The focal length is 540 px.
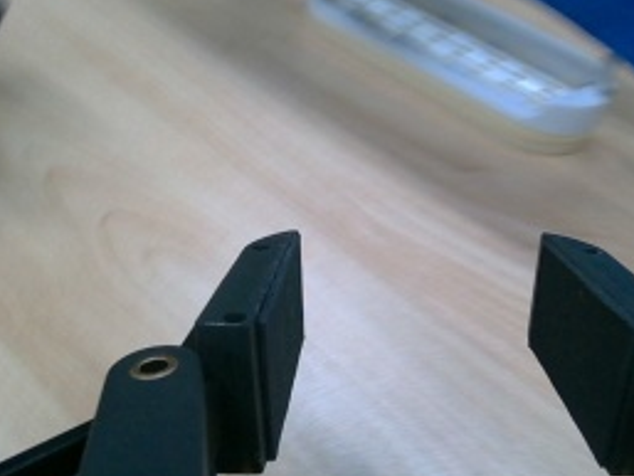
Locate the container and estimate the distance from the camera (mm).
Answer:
[469, 55], 267 mm

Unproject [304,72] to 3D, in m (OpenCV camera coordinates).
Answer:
(-0.005, -0.078, 0.258)

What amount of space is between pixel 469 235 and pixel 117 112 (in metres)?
0.14

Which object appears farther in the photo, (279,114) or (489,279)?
(279,114)

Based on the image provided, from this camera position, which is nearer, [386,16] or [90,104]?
[90,104]

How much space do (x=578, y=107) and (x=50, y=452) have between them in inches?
8.79

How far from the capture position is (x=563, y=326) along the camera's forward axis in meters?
0.09

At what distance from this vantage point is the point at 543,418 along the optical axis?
0.15m

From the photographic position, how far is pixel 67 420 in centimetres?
13.6

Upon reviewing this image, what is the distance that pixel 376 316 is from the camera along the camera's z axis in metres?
0.17

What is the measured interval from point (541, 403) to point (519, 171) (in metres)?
0.11

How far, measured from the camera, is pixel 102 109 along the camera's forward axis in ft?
0.72

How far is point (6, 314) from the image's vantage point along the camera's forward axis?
0.15 metres

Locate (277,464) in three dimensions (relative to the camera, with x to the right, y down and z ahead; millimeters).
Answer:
(-9, 56, 132)

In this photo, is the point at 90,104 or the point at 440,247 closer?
the point at 440,247

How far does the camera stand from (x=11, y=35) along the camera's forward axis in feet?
0.82

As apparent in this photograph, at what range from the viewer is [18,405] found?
0.14m

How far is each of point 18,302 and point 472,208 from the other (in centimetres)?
15.4
